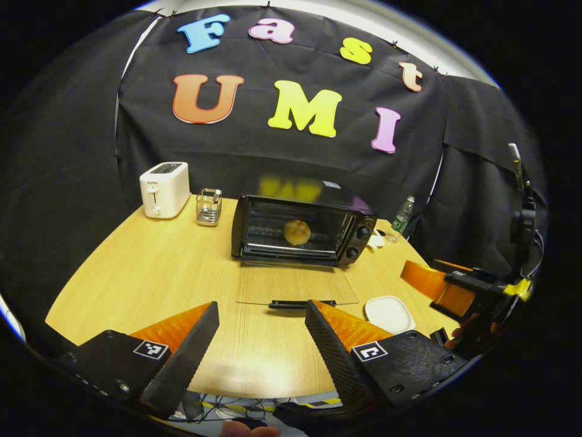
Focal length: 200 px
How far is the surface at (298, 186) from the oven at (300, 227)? ~0.121m
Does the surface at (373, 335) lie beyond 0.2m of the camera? no
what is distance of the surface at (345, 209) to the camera ~0.408m
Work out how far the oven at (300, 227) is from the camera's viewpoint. ~0.465m
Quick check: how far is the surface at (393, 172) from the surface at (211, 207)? ~0.891m
